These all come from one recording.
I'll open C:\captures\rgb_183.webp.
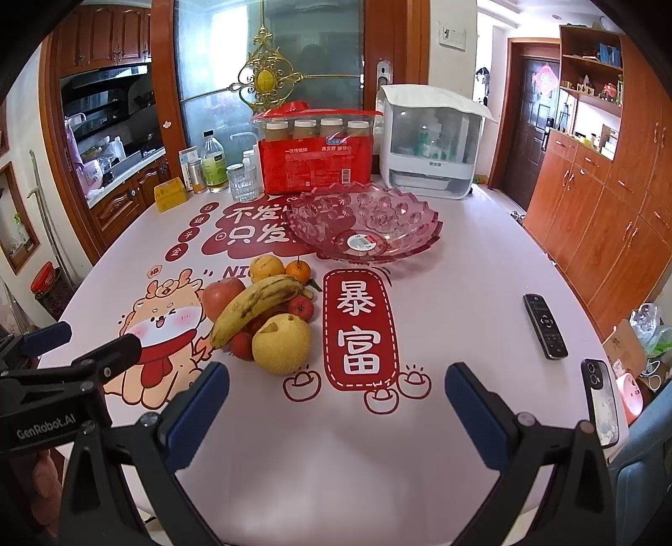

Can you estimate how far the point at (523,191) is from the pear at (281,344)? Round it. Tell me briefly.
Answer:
Roughly 329 centimeters in a straight line.
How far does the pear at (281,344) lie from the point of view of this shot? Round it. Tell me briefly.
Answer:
I'd estimate 26 centimeters.
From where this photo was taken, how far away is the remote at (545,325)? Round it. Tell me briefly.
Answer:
Roughly 31 centimeters.
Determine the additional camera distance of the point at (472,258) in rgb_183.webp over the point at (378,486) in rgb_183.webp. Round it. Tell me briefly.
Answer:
By about 25 centimeters.
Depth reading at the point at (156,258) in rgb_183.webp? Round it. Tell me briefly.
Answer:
It's 46 centimeters away.
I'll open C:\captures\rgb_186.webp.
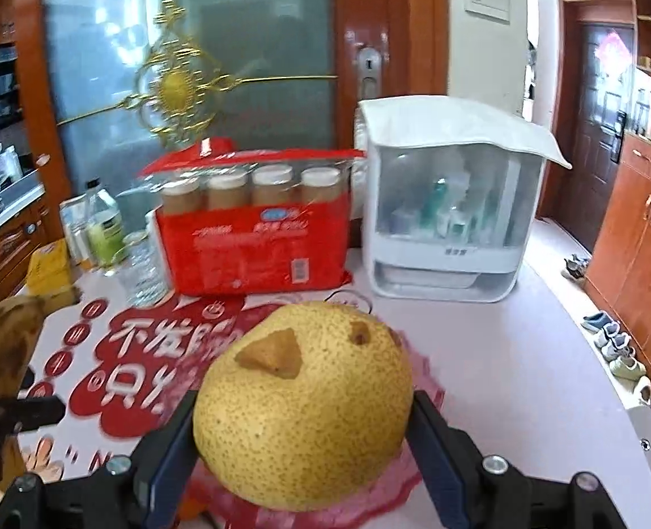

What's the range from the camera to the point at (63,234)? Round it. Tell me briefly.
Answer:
The depth is 67 centimeters.
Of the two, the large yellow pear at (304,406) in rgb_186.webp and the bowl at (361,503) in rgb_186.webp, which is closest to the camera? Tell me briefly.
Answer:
the large yellow pear
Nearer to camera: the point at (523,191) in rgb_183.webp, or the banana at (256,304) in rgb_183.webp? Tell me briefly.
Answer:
That's the banana at (256,304) in rgb_183.webp.
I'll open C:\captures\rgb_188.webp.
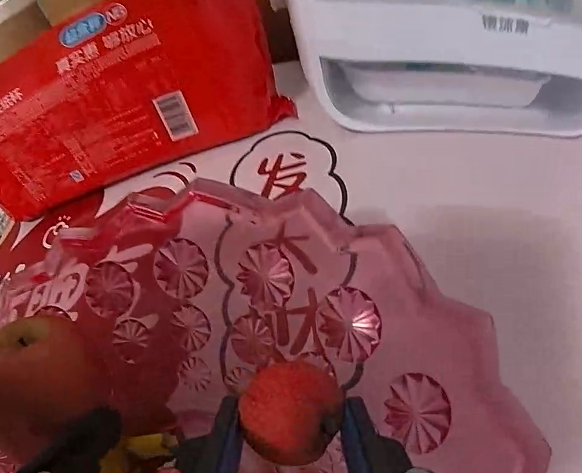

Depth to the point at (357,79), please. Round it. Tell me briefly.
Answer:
It's about 24 centimeters away.
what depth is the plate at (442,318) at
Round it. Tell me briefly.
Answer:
Looks like 11 centimeters.
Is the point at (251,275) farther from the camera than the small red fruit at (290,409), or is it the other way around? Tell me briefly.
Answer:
Looks like the point at (251,275).
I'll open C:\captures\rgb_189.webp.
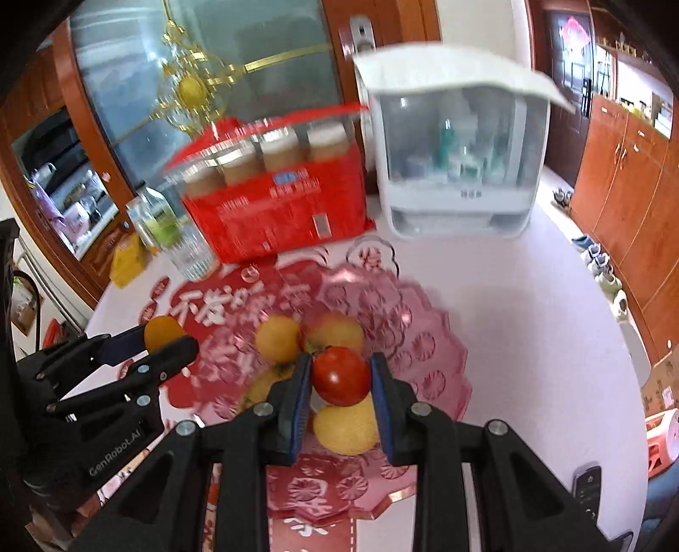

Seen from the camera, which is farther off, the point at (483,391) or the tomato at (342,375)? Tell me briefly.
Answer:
The point at (483,391), I'd say.
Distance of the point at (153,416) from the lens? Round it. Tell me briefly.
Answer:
Somewhere near 8 centimeters.
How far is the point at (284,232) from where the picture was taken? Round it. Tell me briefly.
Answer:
The camera is 41 centimeters from the point at (284,232).
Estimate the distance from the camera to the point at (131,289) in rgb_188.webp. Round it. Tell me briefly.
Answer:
Maybe 18 centimeters.
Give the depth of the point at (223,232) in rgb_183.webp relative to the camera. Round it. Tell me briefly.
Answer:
Depth: 52 centimeters.
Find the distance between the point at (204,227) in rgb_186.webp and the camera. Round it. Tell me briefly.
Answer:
Depth: 47 centimeters.
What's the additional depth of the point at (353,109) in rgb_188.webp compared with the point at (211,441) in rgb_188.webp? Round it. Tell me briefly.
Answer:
It's 18 centimeters deeper.
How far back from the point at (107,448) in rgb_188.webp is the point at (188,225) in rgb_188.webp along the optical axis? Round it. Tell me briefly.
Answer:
My estimate is 6 centimeters.
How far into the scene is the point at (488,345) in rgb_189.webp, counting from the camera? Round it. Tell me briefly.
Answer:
Somewhere near 28 centimeters.
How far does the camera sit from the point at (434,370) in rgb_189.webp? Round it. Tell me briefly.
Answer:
23 centimeters.
